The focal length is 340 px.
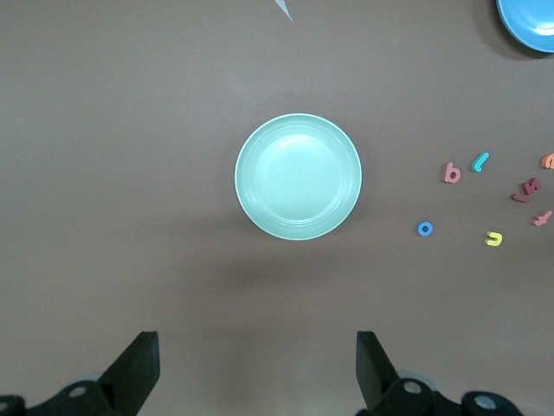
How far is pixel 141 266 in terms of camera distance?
56.8 cm

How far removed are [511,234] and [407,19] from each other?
0.400 meters

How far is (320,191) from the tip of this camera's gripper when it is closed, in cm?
40.2

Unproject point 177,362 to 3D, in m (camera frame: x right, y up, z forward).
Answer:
(-0.186, -0.275, 0.608)

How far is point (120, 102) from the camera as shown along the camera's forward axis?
51.3 centimetres

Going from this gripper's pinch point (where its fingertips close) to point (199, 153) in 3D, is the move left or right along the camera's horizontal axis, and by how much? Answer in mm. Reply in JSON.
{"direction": "left", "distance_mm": 117}

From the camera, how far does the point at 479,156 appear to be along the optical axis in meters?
0.548

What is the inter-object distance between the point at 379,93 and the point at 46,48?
50.7cm

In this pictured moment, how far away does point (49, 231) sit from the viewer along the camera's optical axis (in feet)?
1.803

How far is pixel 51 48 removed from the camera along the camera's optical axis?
19.44 inches

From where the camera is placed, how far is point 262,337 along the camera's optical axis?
60.4cm

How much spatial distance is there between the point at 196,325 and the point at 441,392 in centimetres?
48.6

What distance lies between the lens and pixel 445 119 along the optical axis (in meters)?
0.537

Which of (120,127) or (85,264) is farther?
(85,264)

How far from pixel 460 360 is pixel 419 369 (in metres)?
0.079

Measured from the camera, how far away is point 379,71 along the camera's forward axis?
0.518 m

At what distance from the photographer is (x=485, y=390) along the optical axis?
0.645 metres

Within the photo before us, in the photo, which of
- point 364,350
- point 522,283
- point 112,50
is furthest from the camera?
point 522,283

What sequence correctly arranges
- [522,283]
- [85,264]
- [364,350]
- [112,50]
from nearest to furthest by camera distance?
[364,350] → [112,50] → [85,264] → [522,283]

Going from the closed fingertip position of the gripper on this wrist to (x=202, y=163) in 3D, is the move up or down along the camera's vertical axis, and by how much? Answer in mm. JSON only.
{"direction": "up", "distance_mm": 140}

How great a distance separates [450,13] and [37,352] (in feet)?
2.916

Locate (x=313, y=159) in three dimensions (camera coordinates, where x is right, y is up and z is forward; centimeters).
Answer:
(5.4, 8.4, 53.6)

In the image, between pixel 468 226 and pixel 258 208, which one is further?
pixel 468 226

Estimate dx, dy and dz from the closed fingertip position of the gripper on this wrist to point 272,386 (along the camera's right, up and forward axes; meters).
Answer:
(-0.004, -0.264, 0.461)

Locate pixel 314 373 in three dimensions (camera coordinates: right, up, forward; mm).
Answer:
(65, -300, 623)

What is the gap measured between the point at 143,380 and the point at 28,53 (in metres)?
0.568

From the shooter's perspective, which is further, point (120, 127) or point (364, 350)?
point (120, 127)
